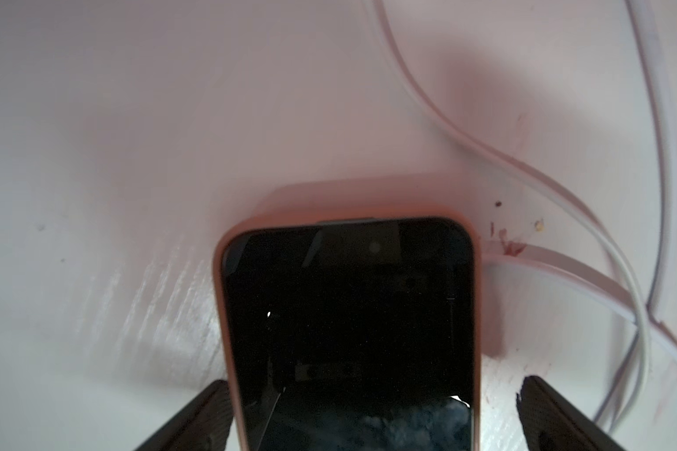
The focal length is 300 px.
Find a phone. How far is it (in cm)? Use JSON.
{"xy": [348, 300], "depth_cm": 8.6}
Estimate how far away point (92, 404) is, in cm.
9.7
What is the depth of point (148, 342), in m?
0.10
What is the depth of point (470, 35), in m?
0.09
